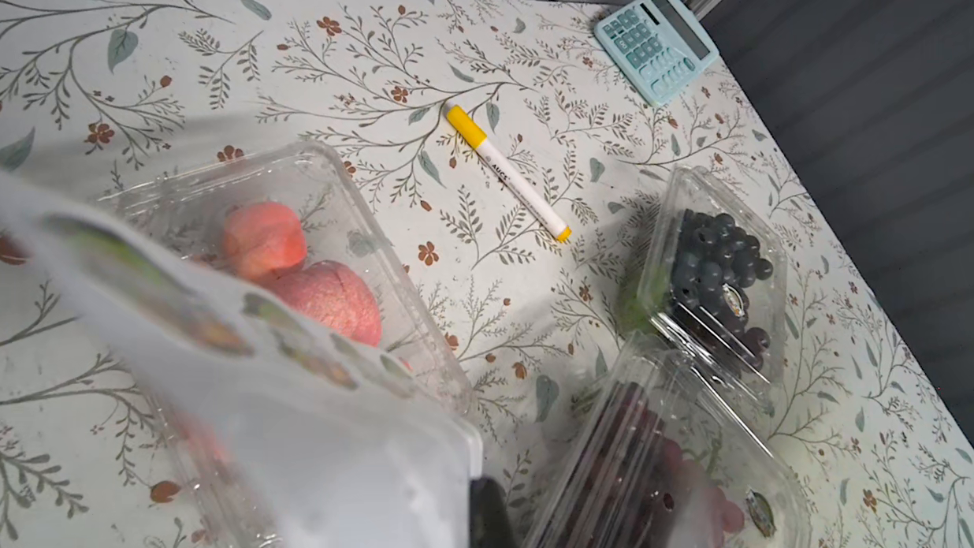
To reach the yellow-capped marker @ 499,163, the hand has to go right.
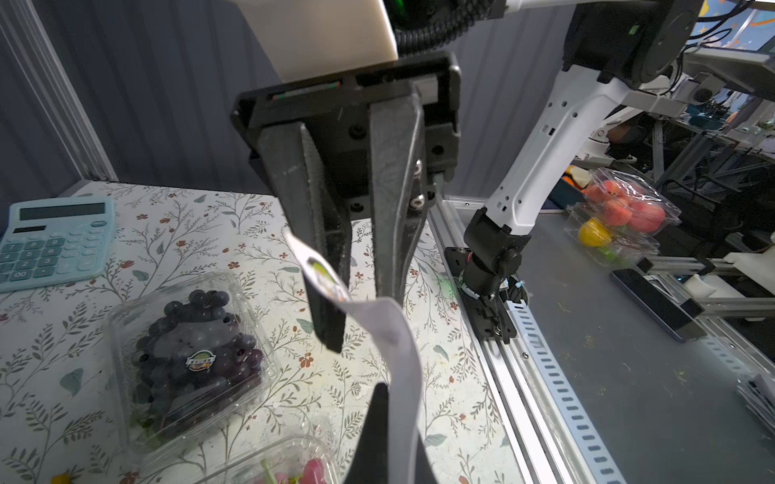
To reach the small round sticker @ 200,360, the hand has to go left.
